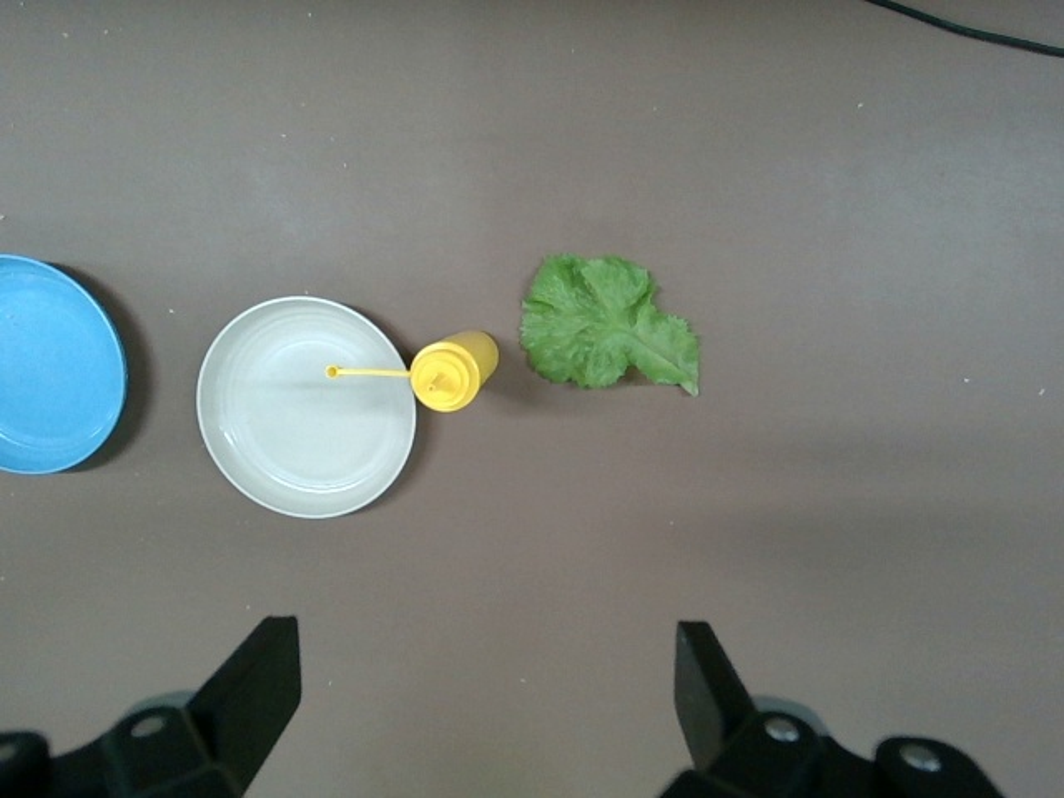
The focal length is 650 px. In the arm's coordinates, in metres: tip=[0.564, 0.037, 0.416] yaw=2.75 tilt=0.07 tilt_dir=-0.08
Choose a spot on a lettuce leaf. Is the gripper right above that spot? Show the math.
Lettuce leaf: at (602, 325)
Where the gripper would land: (549, 404)
Gap right in the picture ≈ 0.047 m
Gap up in the picture ≈ 0.070 m
Picture right, in the arm's axes = (cos(yaw), sin(yaw)) = (cos(2.75), sin(2.75)) = (-0.924, 0.382)
Picture up, in the arm's axes = (-sin(yaw), cos(yaw)) = (-0.382, -0.924)
Move = gap right * picture right + gap up * picture up = 0.047 * (-0.924, 0.382) + 0.070 * (-0.382, -0.924) = (-0.070, -0.047) m
New position = tip + move = (0.564, 0.037) + (-0.070, -0.047) = (0.494, -0.010) m
Length of the move = sqrt((-0.070)^2 + (-0.047)^2) = 0.084 m
Lined up (within 0.02 m)? 0.084 >= 0.02, so no
